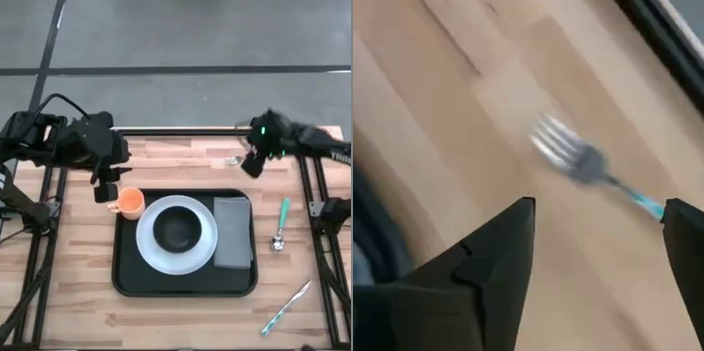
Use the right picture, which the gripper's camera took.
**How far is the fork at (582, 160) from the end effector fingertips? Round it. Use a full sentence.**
The fork at (582, 160) lies roughly 0.16 m from the fingertips.

